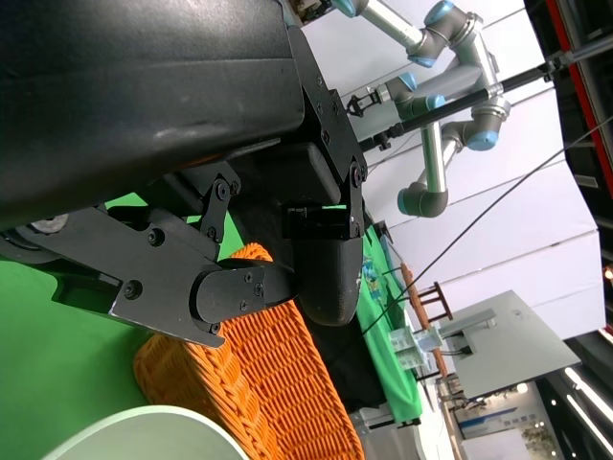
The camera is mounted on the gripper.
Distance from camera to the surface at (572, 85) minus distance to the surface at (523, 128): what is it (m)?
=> 2.22
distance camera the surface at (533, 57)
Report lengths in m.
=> 1.77
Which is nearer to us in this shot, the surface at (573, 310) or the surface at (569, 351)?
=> surface at (569, 351)
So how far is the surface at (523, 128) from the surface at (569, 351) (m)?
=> 1.17
